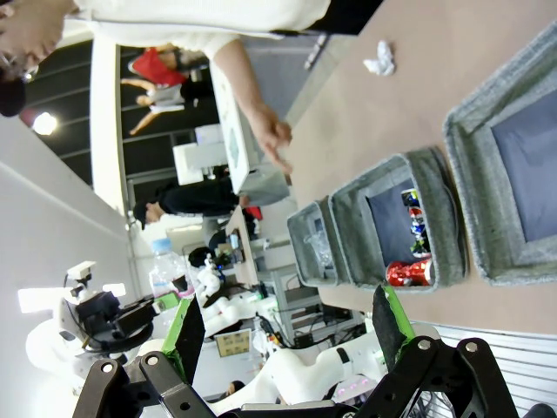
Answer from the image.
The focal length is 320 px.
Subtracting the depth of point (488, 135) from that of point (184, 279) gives 13.4cm.
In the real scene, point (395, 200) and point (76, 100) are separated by 587.6cm, point to point.
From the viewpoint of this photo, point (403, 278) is 54.3cm away.
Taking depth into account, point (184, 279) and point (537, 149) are 52.9cm apart.
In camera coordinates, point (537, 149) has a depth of 28.1cm.
